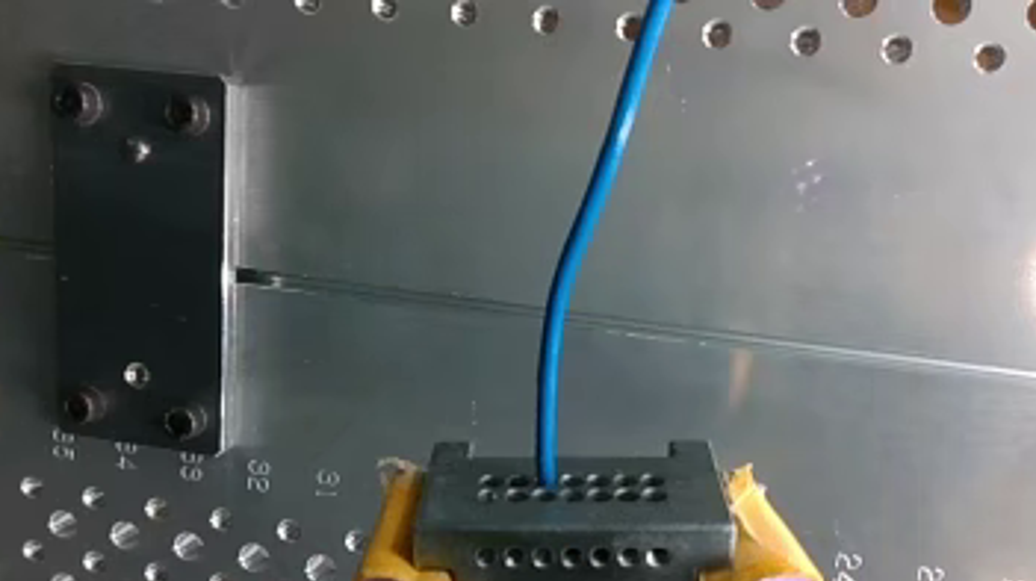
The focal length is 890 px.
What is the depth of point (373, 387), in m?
0.238
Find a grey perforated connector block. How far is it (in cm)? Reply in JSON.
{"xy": [618, 535], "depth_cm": 11.0}
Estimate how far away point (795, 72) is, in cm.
20.5
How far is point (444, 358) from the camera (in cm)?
23.3
